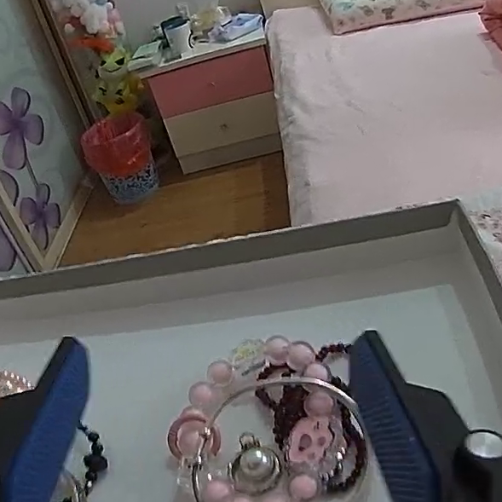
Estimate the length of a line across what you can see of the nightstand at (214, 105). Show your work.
Real size ~ 46.4 cm
Endpoints: (199, 42), (229, 162)
Size in the image = sqrt((229 - 199)**2 + (162 - 42)**2) = 124 px
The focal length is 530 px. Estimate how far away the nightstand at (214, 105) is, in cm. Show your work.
Distance = focal length * real size / size in the image = 530 * 46.4 / 124 = 198.3 cm
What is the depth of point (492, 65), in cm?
111.7
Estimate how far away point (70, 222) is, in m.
1.951
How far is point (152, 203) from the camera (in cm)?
194.7
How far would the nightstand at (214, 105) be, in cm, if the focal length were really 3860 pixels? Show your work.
Distance = focal length * real size / size in the image = 3860 * 46.4 / 124 = 1444.4 cm
